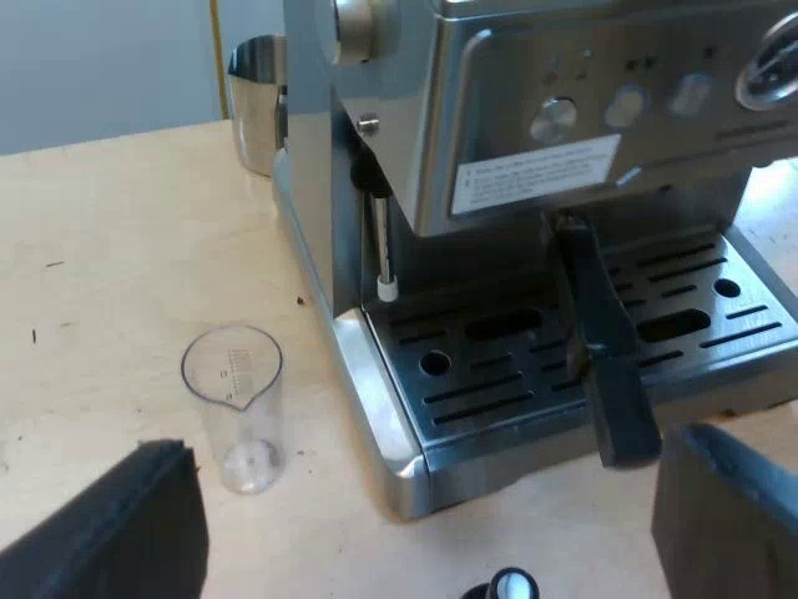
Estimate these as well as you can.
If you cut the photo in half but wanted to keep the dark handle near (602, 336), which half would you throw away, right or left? Left.
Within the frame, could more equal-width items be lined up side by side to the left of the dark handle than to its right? Yes.
